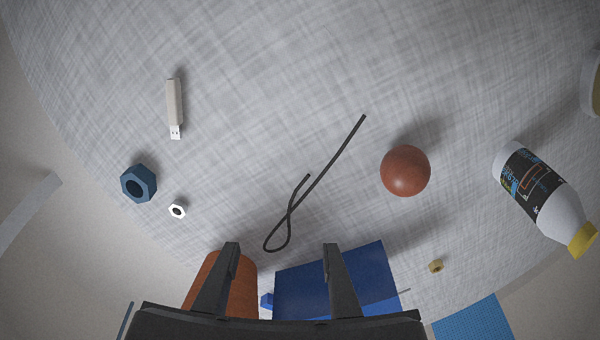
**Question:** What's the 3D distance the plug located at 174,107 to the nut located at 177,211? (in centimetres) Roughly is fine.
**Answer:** 11 centimetres

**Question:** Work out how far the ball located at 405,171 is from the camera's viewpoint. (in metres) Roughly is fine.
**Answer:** 0.15 metres

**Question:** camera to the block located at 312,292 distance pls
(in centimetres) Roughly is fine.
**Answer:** 22 centimetres

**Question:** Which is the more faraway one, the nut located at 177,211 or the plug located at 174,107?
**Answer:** the nut

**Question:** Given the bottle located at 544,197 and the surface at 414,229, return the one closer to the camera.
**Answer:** the bottle located at 544,197

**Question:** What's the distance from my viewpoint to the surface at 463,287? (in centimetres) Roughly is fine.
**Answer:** 33 centimetres

